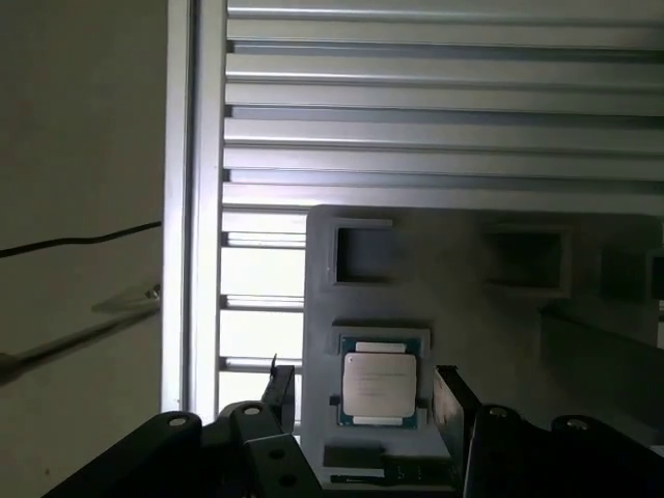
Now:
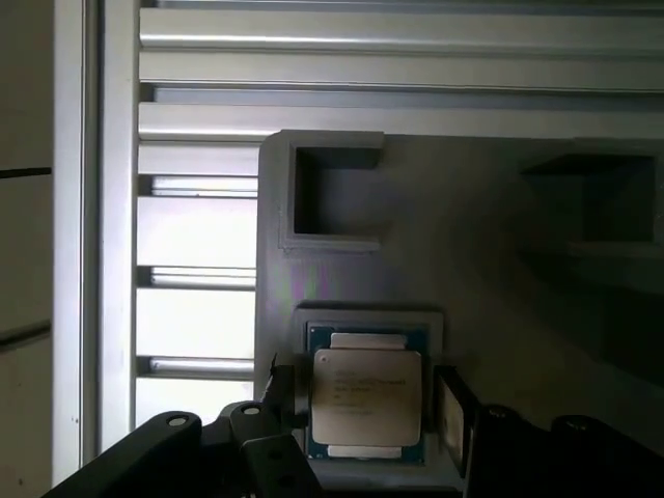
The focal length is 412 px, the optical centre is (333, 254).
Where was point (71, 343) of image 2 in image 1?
[174, 348]
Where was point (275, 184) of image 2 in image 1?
[319, 242]
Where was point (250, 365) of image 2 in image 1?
[299, 363]
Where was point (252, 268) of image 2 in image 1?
[300, 296]
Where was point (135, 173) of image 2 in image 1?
[219, 231]
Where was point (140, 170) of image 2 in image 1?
[223, 229]
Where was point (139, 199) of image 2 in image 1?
[222, 249]
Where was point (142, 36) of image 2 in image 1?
[225, 137]
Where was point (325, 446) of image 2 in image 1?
[351, 417]
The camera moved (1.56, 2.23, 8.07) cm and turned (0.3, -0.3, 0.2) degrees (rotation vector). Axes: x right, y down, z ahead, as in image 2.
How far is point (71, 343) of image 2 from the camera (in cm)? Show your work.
Match in image 1: (174, 348)
Lens distortion: small
Without the rotation = (174, 348) rotated by (-0.3, 0.3, -0.2) degrees = (177, 351)
Shift in x = 177 - 71 = 106 px
Pixels from centre = 177 - 333 = -156 px
Depth = (focal length * move right - pixels from centre * move ahead) / shift = (412 * 1.56 - (-156) * 8.07) / 106 = (642.72 - (-1258.92)) / 106 = 1901.64 / 106 = 17.9 cm
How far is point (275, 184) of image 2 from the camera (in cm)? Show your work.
Match in image 1: (319, 242)
Lens distortion: small
Without the rotation = (319, 242) rotated by (-0.3, 0.3, -0.2) degrees = (321, 244)
Shift in y = 244 - 184 = 60 px
Pixels from centre = 244 - 254 = -10 px
Depth = (focal length * move down - pixels from centre * move ahead) / shift = (412 * 2.23 - (-10) * 8.07) / 60 = (918.76 - (-80.7)) / 60 = 999.46 / 60 = 16.7 cm
